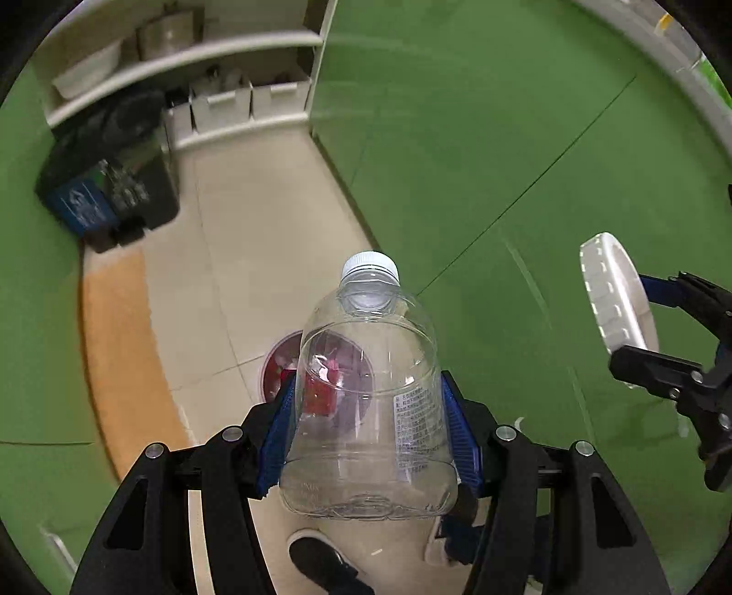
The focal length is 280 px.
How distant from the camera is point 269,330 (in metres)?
0.662

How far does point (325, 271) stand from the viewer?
0.753 meters

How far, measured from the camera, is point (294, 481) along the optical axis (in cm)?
7.8

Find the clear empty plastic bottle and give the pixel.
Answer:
[368, 398]

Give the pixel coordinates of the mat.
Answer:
(119, 357)

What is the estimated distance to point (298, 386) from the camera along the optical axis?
0.307 ft

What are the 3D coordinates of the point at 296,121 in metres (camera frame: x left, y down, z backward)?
(0.267, -0.690, -0.848)

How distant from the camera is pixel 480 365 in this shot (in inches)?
21.76

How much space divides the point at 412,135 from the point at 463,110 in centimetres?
14.9

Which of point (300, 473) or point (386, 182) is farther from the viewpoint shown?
point (386, 182)

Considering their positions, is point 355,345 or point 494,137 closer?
point 355,345

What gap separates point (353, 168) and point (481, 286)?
19.99 inches

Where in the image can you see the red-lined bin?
[282, 371]

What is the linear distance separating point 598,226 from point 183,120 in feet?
3.538

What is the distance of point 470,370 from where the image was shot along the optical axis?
58.8cm

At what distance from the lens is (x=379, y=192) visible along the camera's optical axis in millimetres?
667

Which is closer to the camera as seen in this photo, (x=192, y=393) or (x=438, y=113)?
(x=438, y=113)

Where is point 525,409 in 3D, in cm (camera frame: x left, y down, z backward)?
(-30.1, 19.3, -46.0)

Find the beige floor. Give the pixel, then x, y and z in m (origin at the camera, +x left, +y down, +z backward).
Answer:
(229, 256), at (0.382, -0.143, -0.695)

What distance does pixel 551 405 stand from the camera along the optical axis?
39.7cm

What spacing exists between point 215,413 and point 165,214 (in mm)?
588
